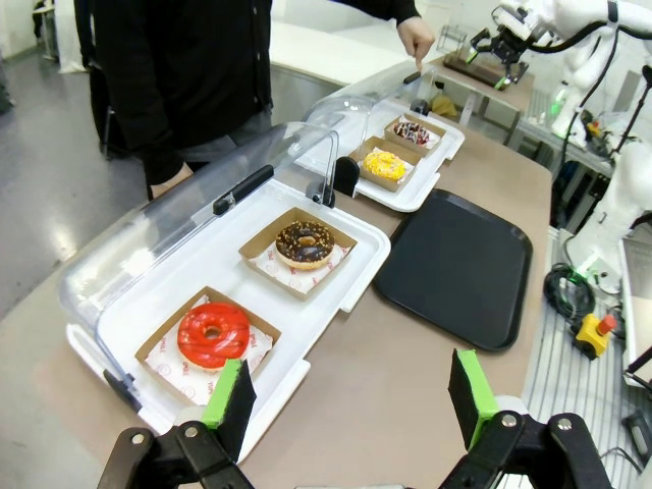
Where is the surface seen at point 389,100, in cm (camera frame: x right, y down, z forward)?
(19.6, -45.9, 106.1)

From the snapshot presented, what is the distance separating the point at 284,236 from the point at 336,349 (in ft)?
0.644

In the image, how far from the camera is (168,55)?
0.555 metres

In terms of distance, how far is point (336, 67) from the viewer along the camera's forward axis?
1.258m

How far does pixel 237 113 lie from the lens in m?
0.731

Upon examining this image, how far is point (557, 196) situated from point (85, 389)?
244.3 centimetres

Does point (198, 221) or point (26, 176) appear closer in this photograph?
point (198, 221)

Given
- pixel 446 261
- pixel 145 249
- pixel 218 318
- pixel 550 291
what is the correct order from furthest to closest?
1. pixel 550 291
2. pixel 446 261
3. pixel 218 318
4. pixel 145 249

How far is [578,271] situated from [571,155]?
1.101 m

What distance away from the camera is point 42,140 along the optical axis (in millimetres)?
2084

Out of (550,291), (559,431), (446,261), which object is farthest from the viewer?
(550,291)

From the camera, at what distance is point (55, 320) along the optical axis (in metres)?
0.490

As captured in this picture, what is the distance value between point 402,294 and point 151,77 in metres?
0.558

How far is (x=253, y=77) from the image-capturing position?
709mm

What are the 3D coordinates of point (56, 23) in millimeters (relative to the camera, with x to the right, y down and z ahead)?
(-2749, -2308, 2515)

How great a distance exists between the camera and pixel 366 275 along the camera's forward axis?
0.556m

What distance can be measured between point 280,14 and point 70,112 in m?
1.962

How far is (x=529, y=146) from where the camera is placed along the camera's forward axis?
2.305 metres

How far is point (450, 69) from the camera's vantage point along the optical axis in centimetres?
164.4

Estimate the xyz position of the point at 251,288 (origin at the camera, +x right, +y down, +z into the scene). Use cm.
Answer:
(-10.9, 5.7, 52.9)

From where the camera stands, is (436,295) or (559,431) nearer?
(559,431)

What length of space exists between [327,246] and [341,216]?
88 millimetres

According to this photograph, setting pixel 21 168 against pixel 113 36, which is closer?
pixel 113 36
